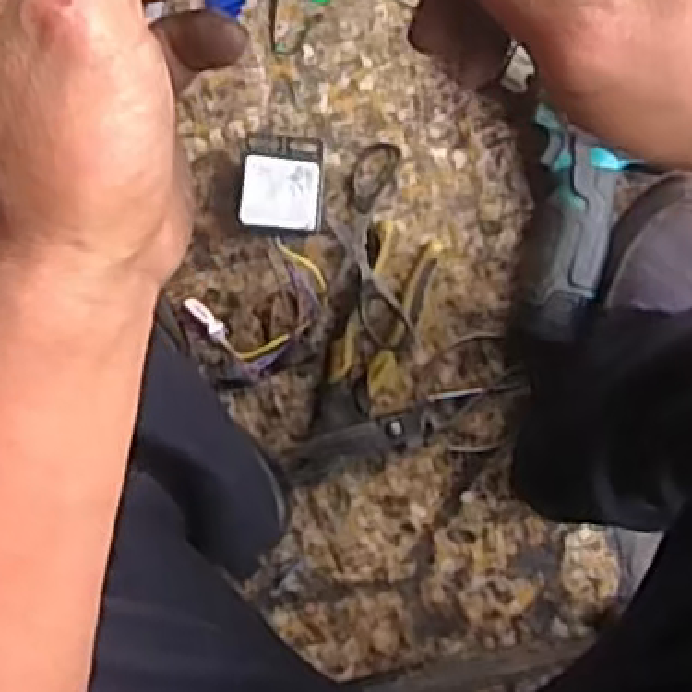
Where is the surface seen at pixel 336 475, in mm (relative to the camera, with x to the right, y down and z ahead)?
(-6, 93, 791)

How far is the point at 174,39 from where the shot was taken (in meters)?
0.332

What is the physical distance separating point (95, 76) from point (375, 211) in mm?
511

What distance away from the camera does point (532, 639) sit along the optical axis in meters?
0.807

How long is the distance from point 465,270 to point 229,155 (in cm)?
18.6

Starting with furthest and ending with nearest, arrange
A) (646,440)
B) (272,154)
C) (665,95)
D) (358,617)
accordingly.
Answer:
(358,617), (272,154), (646,440), (665,95)

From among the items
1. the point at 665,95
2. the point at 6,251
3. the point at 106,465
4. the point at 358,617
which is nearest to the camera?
the point at 665,95

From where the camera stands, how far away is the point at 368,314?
2.498 feet

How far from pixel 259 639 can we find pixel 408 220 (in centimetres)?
36.1

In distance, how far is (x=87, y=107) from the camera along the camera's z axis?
26.2 centimetres

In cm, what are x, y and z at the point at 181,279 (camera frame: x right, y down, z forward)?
(-11.6, -4.7, 77.6)

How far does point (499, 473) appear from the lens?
31.23 inches

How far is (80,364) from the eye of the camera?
11.46 inches

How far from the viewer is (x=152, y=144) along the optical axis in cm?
27.4

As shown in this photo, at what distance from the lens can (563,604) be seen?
0.807 metres

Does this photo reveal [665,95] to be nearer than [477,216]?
Yes

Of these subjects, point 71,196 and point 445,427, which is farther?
point 445,427

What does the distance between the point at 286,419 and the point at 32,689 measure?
48.2 cm

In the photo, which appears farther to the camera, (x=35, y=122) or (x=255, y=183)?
(x=255, y=183)

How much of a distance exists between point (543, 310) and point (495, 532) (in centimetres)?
17.5

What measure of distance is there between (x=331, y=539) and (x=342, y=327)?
0.518 feet

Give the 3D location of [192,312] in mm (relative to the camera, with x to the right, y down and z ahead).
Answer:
(-105, -23, 753)

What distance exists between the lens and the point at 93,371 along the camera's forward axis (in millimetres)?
295
